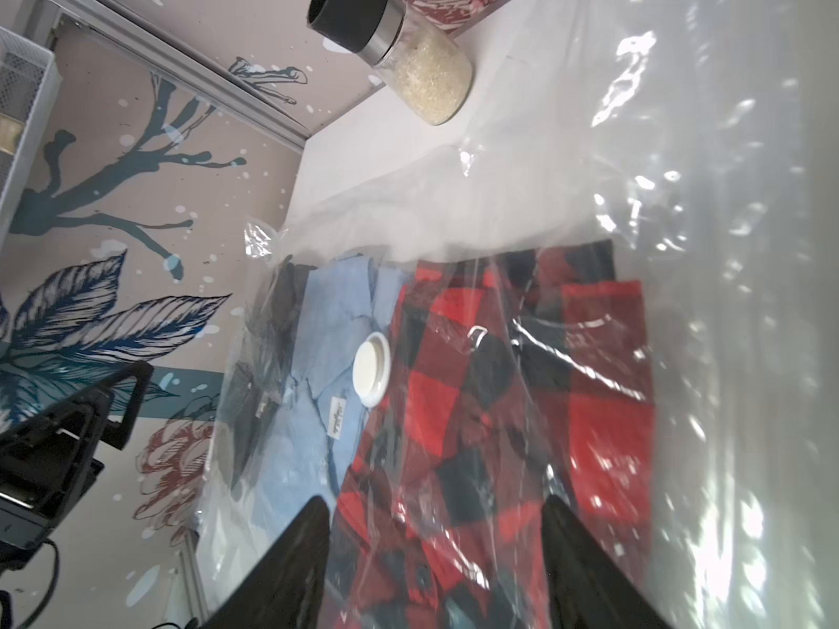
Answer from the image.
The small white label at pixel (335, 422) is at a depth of 303 millimeters.
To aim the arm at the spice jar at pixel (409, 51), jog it 17 millimeters to the left and 135 millimeters up.
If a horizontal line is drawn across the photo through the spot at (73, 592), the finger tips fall above it.
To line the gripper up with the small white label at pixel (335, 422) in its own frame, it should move 81 millimeters to the left and 127 millimeters down.
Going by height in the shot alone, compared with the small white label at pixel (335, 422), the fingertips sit lower.
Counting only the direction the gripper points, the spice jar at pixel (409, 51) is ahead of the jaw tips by 272 millimeters.
